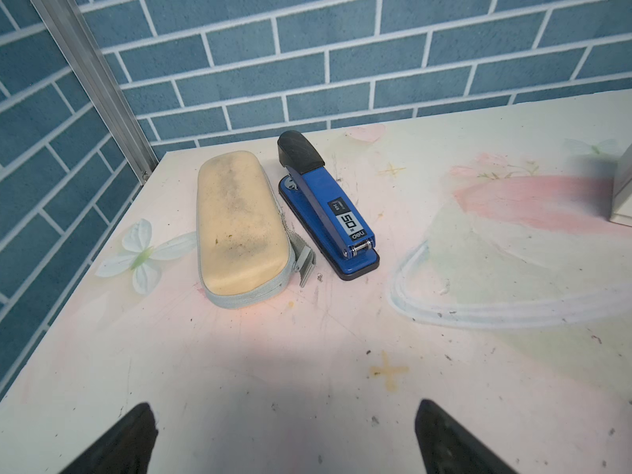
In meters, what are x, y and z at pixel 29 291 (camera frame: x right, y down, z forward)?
(-0.319, 0.056, 0.255)

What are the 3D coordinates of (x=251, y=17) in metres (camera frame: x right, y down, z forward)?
(-0.077, -0.236, 0.314)

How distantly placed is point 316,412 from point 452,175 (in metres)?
0.26

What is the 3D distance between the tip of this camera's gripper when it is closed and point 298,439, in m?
0.08

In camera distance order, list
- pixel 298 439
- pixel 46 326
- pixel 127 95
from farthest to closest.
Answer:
pixel 127 95 > pixel 46 326 > pixel 298 439

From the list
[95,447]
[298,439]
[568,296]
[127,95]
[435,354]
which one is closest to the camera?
[95,447]

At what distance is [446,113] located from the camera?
1.323ft

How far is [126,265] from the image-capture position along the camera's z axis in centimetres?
24.4

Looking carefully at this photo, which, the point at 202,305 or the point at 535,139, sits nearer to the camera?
the point at 202,305

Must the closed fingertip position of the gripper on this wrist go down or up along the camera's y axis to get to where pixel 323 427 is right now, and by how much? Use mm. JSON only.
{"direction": "down", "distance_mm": 47}

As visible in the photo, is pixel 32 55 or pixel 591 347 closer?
pixel 591 347

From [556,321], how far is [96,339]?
335 millimetres

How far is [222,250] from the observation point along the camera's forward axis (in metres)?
0.20

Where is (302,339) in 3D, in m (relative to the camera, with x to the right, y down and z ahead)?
(-0.011, 0.068, 0.185)

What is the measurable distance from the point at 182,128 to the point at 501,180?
0.40 m

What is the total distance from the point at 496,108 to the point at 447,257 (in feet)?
0.90

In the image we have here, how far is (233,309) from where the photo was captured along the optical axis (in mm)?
197

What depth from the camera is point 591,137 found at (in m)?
0.33

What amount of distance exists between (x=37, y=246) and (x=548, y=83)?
656 mm

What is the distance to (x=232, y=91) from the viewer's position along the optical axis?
360mm

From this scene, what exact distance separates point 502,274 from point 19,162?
482 millimetres

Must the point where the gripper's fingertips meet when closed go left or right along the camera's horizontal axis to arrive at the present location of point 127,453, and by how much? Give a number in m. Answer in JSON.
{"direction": "left", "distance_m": 0.042}

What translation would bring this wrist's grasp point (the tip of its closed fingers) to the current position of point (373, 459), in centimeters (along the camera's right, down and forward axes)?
(4.2, 5.5, 4.9)

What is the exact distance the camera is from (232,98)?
0.37 metres

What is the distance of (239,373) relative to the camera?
0.17m

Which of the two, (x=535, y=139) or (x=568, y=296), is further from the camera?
(x=535, y=139)

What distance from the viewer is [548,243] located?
0.23 meters
